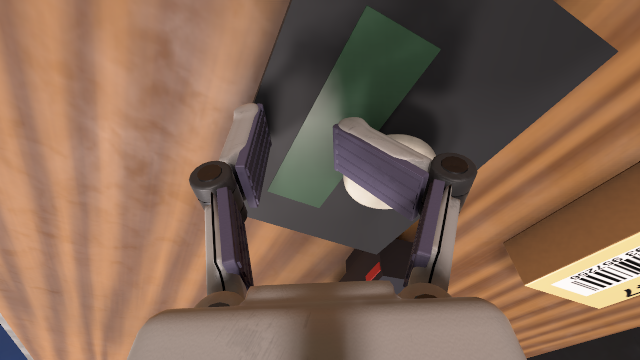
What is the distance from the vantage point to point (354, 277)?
0.31 m

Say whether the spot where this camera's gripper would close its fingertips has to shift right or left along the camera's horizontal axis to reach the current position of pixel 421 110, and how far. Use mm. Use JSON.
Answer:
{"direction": "right", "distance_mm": 50}

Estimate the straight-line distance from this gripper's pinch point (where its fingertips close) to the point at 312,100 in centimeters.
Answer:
1.9

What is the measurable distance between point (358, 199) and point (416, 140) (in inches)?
1.71

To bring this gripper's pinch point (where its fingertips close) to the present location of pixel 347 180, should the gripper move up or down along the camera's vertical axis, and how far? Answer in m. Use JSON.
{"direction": "down", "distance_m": 0.020}

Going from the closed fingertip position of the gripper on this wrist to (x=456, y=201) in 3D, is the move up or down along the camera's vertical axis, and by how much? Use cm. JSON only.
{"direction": "down", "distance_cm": 2.7}

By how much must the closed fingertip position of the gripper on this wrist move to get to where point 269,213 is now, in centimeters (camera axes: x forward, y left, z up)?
(6.6, 3.4, -4.3)

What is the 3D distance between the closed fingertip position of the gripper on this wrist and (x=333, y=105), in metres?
0.02

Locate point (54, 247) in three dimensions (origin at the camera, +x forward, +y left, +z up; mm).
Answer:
(336, 305, -78)

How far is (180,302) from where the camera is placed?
43.9cm

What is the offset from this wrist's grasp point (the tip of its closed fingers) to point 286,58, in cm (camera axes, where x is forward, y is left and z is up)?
(-0.9, 1.4, 3.3)

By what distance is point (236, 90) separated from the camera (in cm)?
19.6

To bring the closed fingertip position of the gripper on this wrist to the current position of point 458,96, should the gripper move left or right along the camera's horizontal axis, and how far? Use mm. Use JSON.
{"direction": "right", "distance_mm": 66}

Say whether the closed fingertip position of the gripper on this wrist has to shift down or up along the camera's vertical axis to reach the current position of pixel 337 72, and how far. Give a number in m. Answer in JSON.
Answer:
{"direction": "up", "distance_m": 0.028}

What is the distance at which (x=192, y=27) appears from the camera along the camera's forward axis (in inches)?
6.65

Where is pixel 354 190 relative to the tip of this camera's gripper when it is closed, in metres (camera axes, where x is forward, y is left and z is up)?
(0.017, -0.018, -0.025)

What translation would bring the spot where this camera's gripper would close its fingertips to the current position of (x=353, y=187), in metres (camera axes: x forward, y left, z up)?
(0.015, -0.018, -0.024)

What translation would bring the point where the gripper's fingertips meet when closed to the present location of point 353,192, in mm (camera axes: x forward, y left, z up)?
(18, -18, -26)

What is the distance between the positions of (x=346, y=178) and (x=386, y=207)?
1.24 inches
